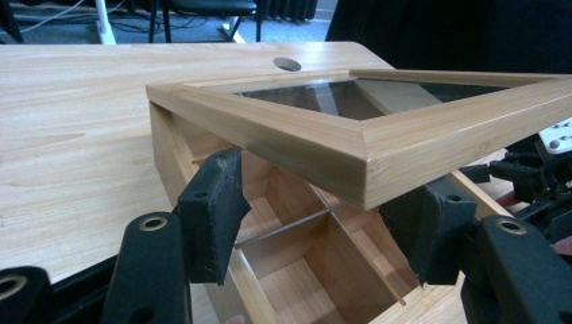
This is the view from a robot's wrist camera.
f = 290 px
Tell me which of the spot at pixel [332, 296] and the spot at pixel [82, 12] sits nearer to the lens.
the spot at pixel [332, 296]
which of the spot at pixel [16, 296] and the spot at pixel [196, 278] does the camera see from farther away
the spot at pixel [196, 278]
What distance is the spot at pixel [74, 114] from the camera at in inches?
~12 inches
